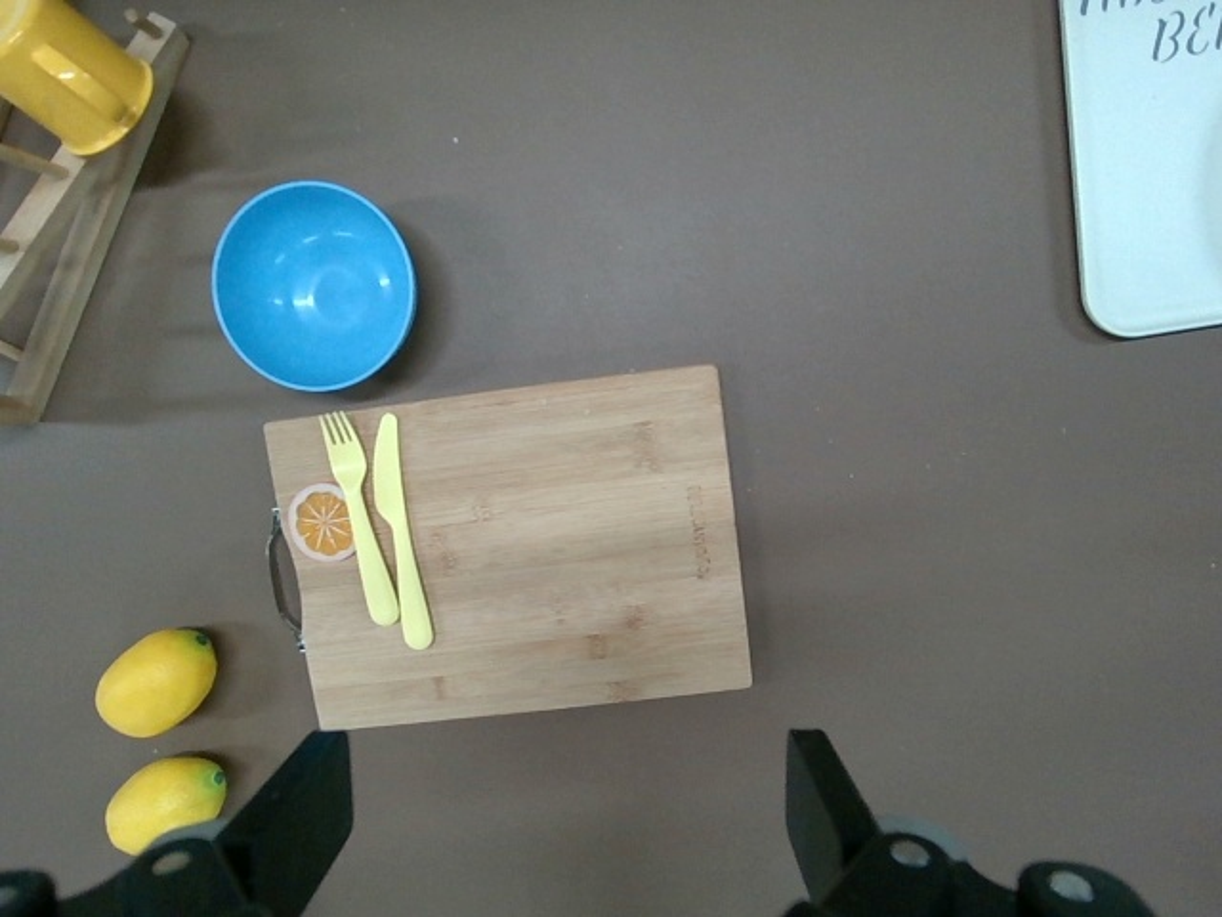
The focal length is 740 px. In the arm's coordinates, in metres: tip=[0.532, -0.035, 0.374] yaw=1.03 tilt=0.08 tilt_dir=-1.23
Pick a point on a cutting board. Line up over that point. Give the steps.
Cutting board: at (569, 505)
Spot straight below the gripper: (629, 477)
Offset right in the image ≈ -0.043 m
Offset up in the image ≈ -0.019 m
Image right, in the arm's axes = (cos(yaw), sin(yaw)) = (cos(1.03), sin(1.03)) = (0.515, 0.857)
Image up, in the arm's axes = (-sin(yaw), cos(yaw)) = (-0.857, 0.515)
Move = offset right · image right + offset up · image up = -0.043 · (0.515, 0.857) + (-0.019) · (-0.857, 0.515) = (-0.006, -0.047) m
New position = tip + move = (0.532, -0.035) + (-0.006, -0.047) = (0.526, -0.082) m
Length of the move = √((-0.006)² + (-0.047)²) = 0.047 m
Lined up before the move (within 0.02 m)? 0.047 ≥ 0.02, so no
